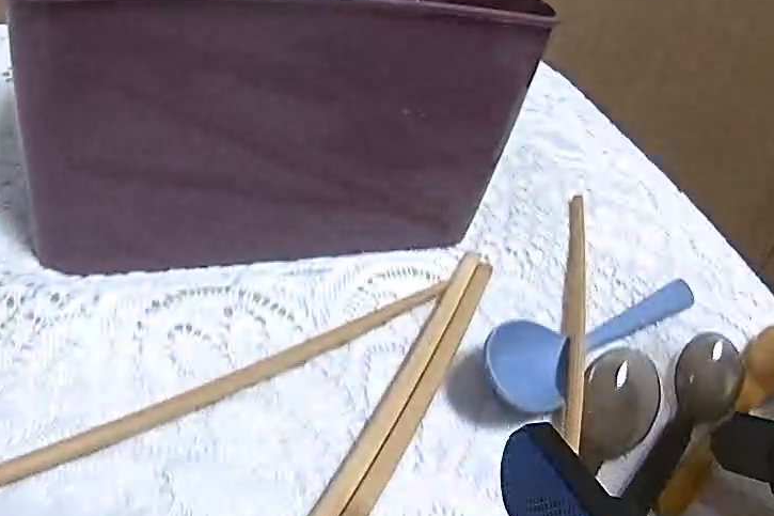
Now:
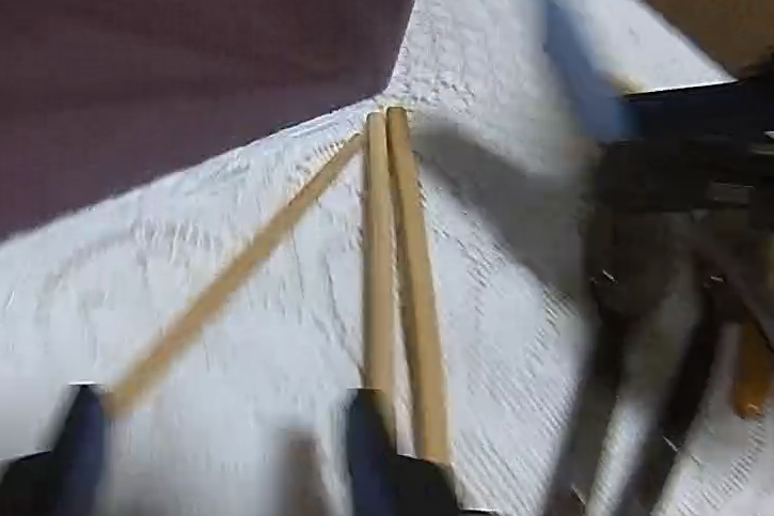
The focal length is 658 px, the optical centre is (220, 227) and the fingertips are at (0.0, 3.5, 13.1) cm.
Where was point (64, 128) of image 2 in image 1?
[200, 197]
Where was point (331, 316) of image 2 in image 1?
[360, 392]
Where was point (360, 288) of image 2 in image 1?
[387, 385]
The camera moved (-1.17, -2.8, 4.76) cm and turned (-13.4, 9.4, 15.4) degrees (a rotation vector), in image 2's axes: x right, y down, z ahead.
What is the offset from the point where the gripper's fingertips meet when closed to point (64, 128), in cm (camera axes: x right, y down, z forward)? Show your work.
In image 1: (200, 197)
Lens distortion: small
With the camera's turn undone = (200, 197) rotated by (13.4, -9.4, -15.4) degrees = (59, 60)
Shift in y = 60 - 128 = -68 px
Pixels from centre = 60 - 227 = -167 px
Depth = (focal length * move down - pixels from centre * move ahead) / shift = (658 * (-2.8) - (-167) * 4.76) / (-68) = (-1842.4 - (-794.92)) / (-68) = -1047.48 / (-68) = 15.4 cm
Right of the camera = (x - centre x) * depth / focal length = (64 - 220) * 15.4 / 658 = -3.7 cm
Down from the camera = (y - centre y) * depth / focal length = (128 - 227) * 15.4 / 658 = -2.3 cm
Offset = (right, down, depth) - fingertips = (-3.7, -2.3, 15.4) - (0.0, 3.5, 13.1) = (-3.7, -5.8, 2.3) cm
If I closed now, would that point be between the fingertips? no
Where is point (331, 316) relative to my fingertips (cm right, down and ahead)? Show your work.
In image 1: (360, 392)
Lens distortion: small
With the camera's turn undone = (360, 392) rotated by (13.4, -9.4, -15.4) degrees = (265, 208)
Shift in y = 208 - 316 = -108 px
Pixels from centre = 208 - 227 = -19 px
Depth = (focal length * move down - pixels from centre * move ahead) / shift = (658 * (-2.8) - (-19) * 4.76) / (-108) = (-1842.4 - (-90.44)) / (-108) = -1751.96 / (-108) = 16.2 cm
Right of the camera = (x - centre x) * depth / focal length = (331 - 220) * 16.2 / 658 = 2.7 cm
Down from the camera = (y - centre y) * depth / focal length = (316 - 227) * 16.2 / 658 = 2.2 cm
Offset = (right, down, depth) - fingertips = (2.7, 2.2, 16.2) - (0.0, 3.5, 13.1) = (2.7, -1.3, 3.1) cm
If I closed now, would that point be between the fingertips? no
